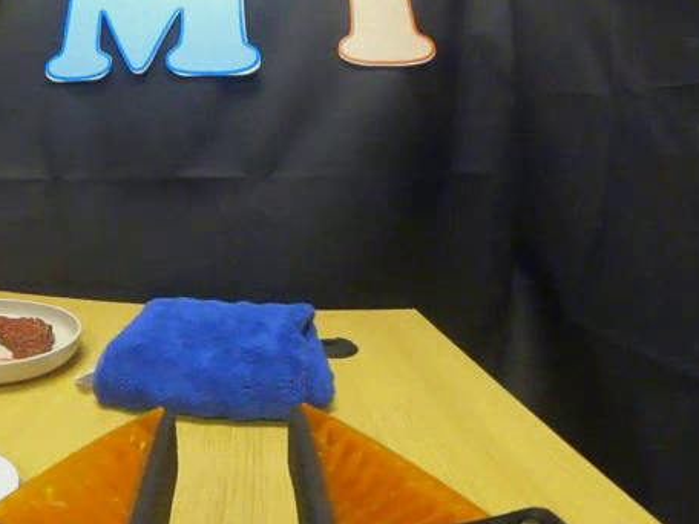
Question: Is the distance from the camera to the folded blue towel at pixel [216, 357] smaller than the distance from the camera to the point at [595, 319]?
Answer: yes

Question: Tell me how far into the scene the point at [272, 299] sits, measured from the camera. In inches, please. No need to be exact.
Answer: 30 inches

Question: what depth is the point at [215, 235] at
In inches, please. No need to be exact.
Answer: 29 inches

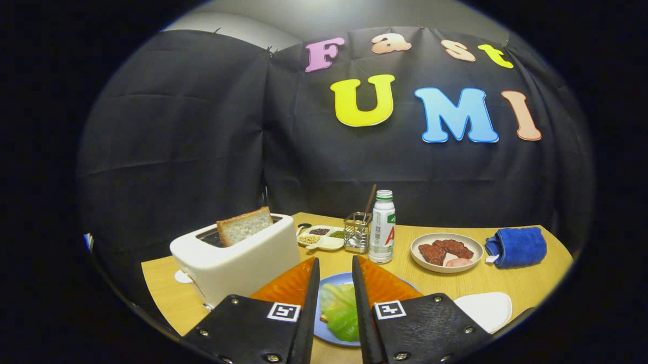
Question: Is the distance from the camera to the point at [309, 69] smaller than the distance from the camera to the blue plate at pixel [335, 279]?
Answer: no

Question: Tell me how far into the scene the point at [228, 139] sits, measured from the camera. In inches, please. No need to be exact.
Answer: 32 inches

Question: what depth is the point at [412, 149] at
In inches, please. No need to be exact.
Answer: 25 inches

